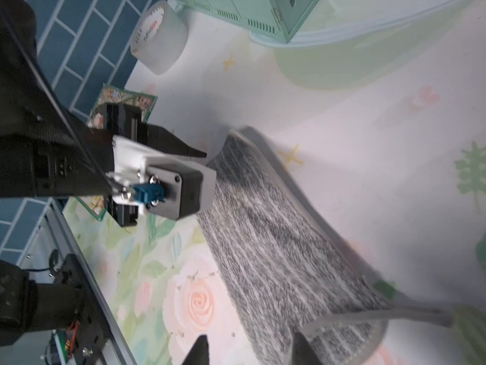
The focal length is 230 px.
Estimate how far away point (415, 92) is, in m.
0.189
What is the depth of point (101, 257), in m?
0.379
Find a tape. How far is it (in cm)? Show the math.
Position in the image: (157, 35)
Endpoints: (138, 60), (179, 16)
Apparent size = √((179 − 138)² + (60 − 16)²) = 60 px
Real size ≈ 9.6 cm
Distance = focal length × real size ÷ apparent size = 230 × 9.6 ÷ 60 = 36.8 cm
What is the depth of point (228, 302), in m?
0.232
